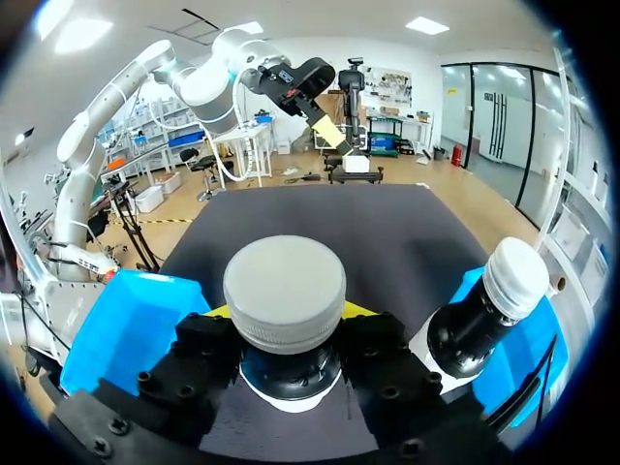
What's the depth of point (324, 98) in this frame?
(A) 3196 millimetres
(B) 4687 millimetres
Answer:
(A) 3196 millimetres
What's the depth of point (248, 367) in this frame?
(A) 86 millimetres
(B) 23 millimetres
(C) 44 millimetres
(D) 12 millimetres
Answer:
(A) 86 millimetres
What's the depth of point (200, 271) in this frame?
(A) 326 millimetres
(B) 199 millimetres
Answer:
(A) 326 millimetres
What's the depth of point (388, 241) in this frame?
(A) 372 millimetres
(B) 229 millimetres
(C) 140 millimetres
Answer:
(A) 372 millimetres
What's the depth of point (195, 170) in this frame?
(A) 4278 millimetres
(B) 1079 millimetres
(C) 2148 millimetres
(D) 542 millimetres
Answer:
(C) 2148 millimetres
